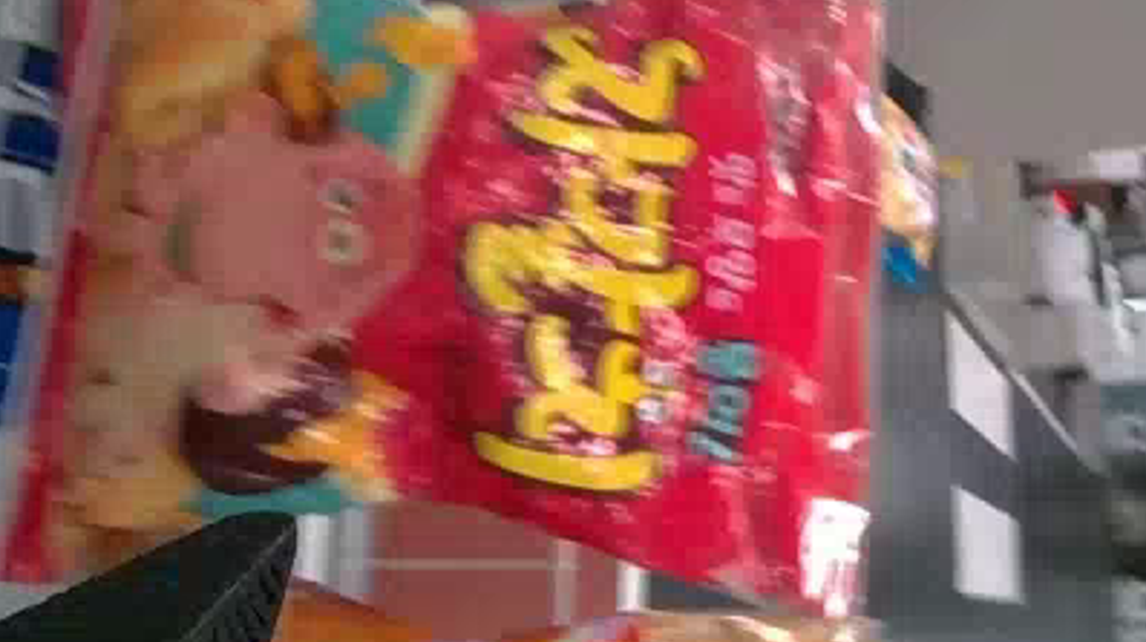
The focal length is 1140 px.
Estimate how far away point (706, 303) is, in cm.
28.8
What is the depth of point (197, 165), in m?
0.280
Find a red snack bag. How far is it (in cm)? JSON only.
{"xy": [620, 338], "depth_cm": 28.1}
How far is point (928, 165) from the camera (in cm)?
162.2
